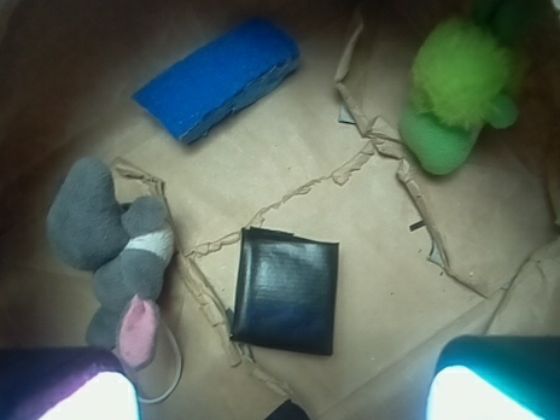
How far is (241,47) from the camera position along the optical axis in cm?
17.6

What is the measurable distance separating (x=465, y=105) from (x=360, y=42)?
0.219ft

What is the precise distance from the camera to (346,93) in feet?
0.603

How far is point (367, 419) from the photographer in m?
0.168

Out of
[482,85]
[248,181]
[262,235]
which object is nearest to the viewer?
[482,85]

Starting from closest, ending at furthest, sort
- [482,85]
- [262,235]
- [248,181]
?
[482,85] → [262,235] → [248,181]

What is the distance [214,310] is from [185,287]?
17mm

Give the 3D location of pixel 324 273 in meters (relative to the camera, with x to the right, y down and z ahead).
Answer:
(0.018, 0.026, 0.161)

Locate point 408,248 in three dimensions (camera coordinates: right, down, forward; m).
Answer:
(0.059, 0.017, 0.184)

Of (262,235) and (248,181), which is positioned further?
(248,181)

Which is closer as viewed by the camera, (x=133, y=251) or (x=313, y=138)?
(x=133, y=251)

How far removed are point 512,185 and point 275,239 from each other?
0.375 ft

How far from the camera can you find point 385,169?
0.190m

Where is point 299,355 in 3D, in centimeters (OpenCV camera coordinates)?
(0.9, 6.5, 17.4)

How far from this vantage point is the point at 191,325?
0.175m

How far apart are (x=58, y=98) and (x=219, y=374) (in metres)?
0.139

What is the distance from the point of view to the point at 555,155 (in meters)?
0.173

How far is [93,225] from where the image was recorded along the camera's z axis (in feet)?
0.459

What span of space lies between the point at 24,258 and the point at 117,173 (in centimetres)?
6.0

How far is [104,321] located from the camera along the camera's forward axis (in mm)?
167

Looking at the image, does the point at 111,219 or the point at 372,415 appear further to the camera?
the point at 372,415

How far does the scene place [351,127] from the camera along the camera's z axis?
19.3 cm

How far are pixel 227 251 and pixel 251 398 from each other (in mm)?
66
